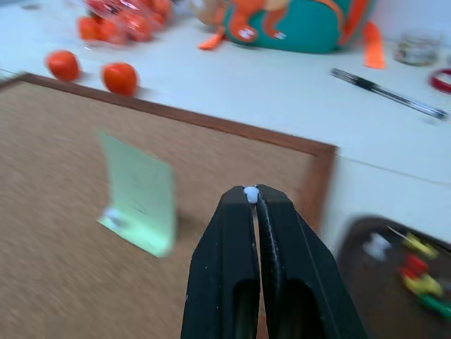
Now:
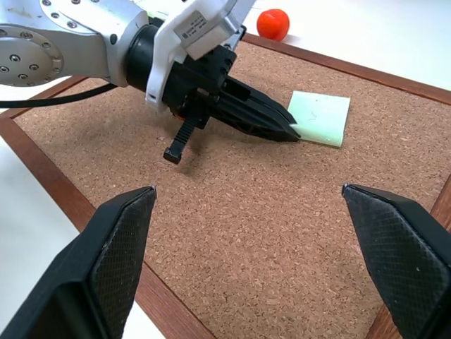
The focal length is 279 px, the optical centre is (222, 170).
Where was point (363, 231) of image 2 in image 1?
on the gripper
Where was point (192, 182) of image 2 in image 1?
out of view
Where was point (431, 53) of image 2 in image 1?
[273, 99]
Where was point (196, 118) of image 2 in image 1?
out of view
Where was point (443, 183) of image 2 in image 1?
hidden
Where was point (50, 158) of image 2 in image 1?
out of view
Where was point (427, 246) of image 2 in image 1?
on the gripper
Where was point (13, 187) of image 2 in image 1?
out of view
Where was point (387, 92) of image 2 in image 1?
[231, 141]
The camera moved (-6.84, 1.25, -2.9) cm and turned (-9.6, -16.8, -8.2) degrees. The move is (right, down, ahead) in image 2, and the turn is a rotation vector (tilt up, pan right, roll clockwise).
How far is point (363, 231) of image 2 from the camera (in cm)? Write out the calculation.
In image 1: it moves with the camera, so can't triangulate
Estimated depth ~ 9.0 cm
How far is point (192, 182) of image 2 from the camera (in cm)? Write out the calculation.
In image 1: out of view, so can't triangulate
Estimated depth ~ 20.9 cm
